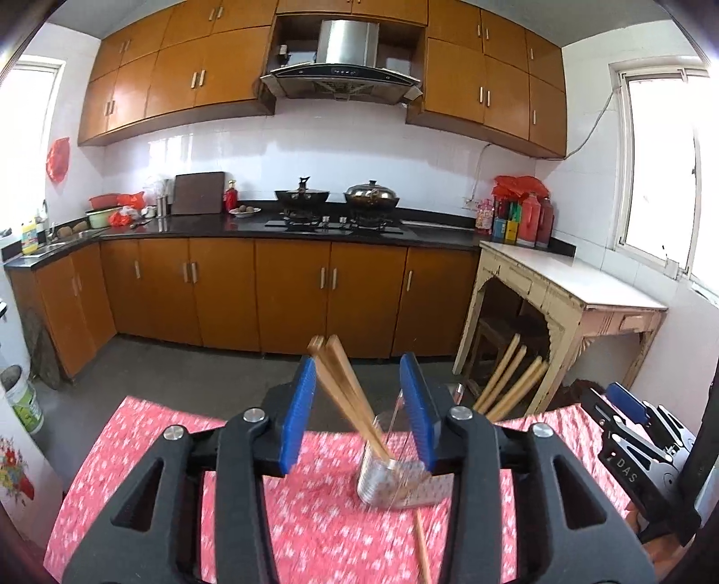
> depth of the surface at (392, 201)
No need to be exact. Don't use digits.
five feet
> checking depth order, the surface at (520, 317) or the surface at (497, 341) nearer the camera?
the surface at (497, 341)
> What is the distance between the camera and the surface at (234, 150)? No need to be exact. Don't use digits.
five feet
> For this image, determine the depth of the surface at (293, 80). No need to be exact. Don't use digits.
four feet
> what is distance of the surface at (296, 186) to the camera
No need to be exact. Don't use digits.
six feet
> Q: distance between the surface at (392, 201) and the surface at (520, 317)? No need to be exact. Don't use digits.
three feet
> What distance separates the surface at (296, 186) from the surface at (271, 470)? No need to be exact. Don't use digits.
six feet
